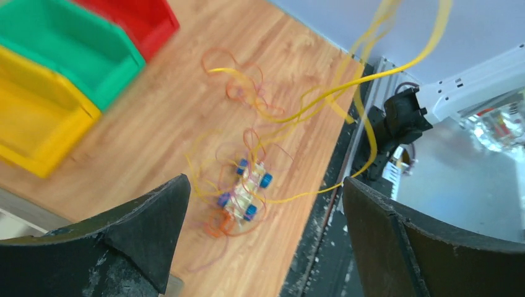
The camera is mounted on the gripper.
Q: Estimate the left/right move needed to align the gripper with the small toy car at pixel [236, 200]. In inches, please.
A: left by 1.9 in
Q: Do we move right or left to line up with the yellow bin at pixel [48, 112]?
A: left
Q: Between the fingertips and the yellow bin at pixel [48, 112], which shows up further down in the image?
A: the fingertips
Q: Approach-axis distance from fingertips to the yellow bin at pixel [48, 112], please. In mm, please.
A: approx. 218 mm
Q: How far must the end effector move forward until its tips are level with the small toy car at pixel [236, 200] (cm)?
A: approx. 12.6 cm
